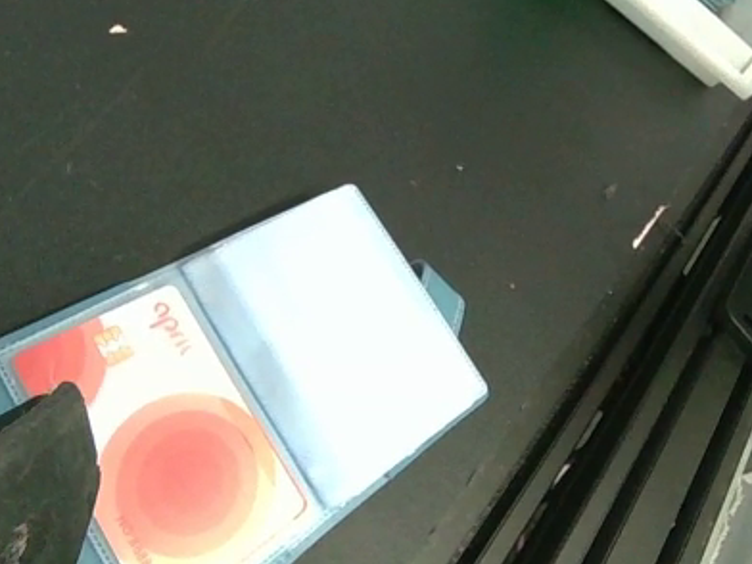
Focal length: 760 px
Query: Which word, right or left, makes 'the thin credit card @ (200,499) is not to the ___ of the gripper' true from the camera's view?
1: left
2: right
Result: 2
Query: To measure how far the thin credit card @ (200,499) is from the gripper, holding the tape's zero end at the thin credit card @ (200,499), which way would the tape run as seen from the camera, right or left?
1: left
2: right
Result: 2
